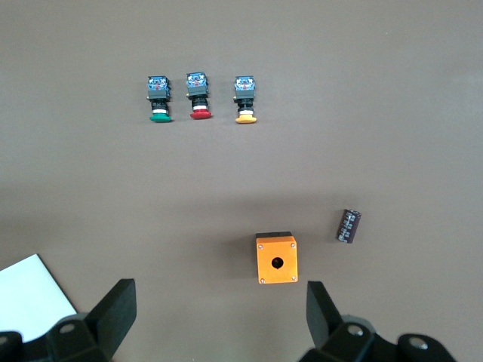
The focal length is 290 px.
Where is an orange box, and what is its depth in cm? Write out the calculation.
Pixel: (275, 246)
Endpoints: (275, 232), (278, 282)
Apparent size = sqrt((278 - 275)^2 + (282 - 232)^2) = 50 px
Physical size ≈ 9.3 cm
Depth = focal length * physical size / apparent size = 290 * 9.3 / 50 = 53.9 cm
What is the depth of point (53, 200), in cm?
58.2
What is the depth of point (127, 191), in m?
0.578
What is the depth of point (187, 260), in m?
0.596
